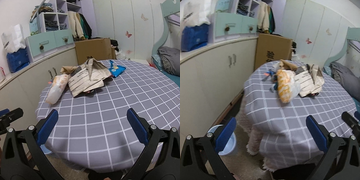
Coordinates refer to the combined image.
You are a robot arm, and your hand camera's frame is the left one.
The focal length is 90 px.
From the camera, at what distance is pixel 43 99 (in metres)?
0.283

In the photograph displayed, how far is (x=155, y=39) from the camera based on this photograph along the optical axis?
3.379ft

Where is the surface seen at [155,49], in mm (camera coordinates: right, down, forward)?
(1250, -757, 1120)

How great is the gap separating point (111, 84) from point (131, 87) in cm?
7.5

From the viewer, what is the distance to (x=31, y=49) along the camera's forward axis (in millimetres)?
648

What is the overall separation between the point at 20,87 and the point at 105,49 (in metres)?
1.028

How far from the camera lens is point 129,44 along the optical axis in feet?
4.403

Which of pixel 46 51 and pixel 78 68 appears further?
pixel 46 51

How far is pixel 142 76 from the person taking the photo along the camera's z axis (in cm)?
30.9

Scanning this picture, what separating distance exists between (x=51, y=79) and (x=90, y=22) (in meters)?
1.351

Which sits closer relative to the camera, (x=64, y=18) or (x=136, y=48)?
(x=64, y=18)

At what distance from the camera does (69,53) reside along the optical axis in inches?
41.78

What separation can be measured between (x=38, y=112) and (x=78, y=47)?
43.06 inches

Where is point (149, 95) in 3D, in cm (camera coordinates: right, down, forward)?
(18.3, 1.9, 21.8)

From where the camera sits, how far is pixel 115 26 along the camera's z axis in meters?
1.231

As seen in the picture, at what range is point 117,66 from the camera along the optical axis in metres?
0.373

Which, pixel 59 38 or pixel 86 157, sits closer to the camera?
pixel 86 157
